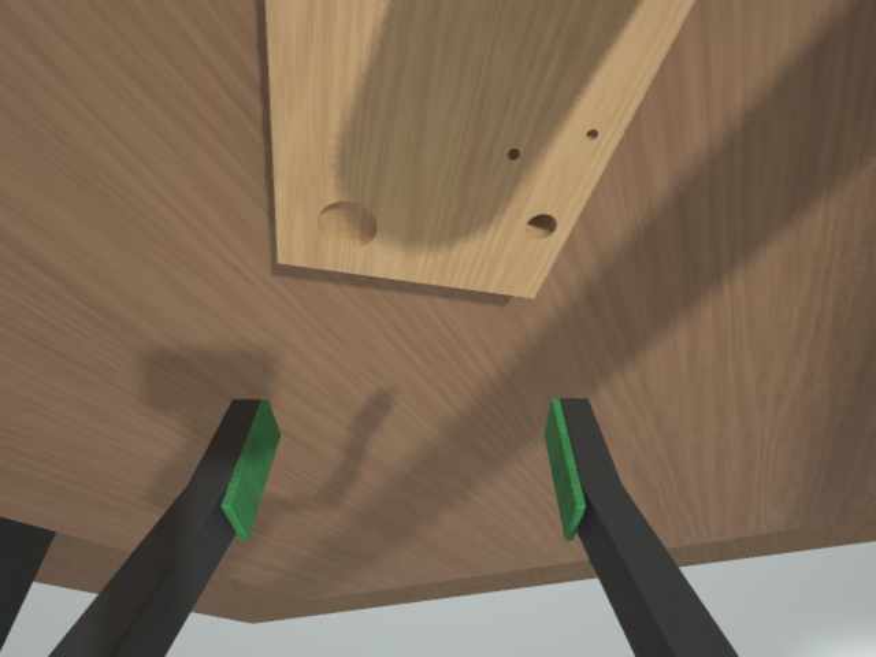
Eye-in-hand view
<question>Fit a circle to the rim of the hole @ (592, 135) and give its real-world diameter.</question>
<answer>about 0.005 metres</answer>
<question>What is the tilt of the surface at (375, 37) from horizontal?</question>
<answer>about 0 degrees</answer>
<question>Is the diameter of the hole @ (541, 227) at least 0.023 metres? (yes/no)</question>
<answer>no</answer>
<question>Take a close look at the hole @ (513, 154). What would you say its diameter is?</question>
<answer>about 0.005 metres</answer>
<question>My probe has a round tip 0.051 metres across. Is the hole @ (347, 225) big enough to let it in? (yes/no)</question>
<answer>no</answer>
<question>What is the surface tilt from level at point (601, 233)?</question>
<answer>about 0 degrees</answer>
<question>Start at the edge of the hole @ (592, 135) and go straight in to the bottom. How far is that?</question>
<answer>about 0.004 metres</answer>
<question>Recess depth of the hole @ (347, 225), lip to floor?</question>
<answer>about 0.007 metres</answer>
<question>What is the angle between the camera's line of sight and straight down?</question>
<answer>about 50 degrees</answer>
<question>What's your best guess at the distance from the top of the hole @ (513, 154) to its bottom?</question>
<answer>about 0.007 metres</answer>
